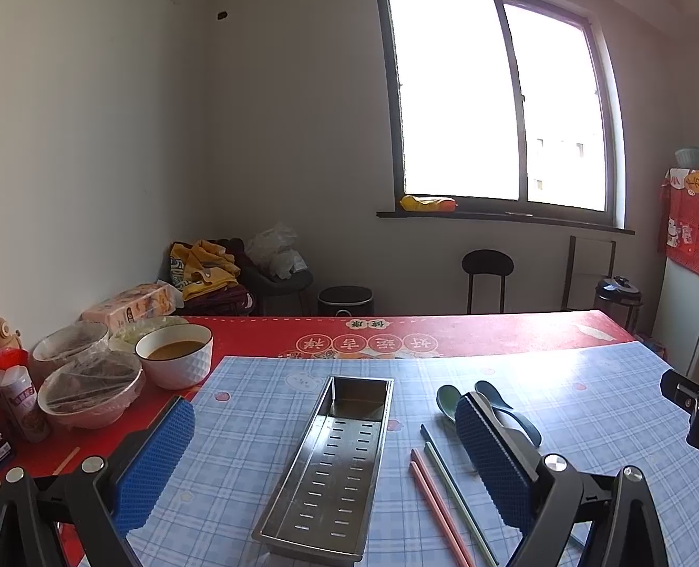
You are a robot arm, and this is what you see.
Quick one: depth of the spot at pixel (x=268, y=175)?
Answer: 137.8 centimetres
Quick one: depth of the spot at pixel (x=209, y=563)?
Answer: 19.4 centimetres
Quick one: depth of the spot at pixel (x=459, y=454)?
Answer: 34.3 centimetres
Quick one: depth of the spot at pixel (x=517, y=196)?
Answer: 149.4 centimetres
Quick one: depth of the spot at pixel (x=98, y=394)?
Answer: 33.8 centimetres
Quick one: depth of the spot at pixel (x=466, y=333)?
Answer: 67.5 centimetres
